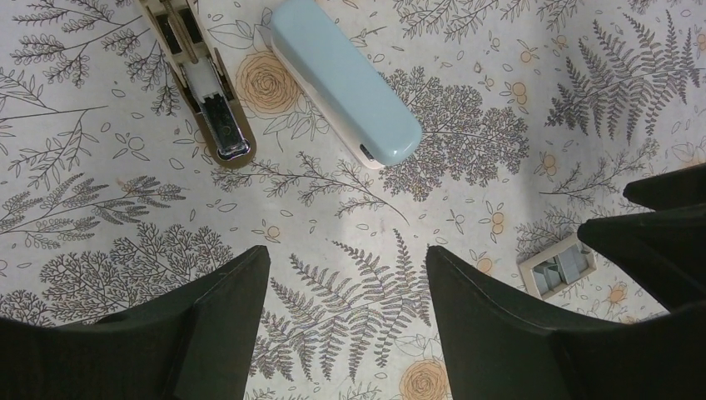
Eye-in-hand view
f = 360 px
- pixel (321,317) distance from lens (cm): 24
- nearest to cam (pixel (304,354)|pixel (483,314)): pixel (483,314)
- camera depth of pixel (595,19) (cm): 27
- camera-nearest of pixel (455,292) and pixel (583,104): pixel (455,292)
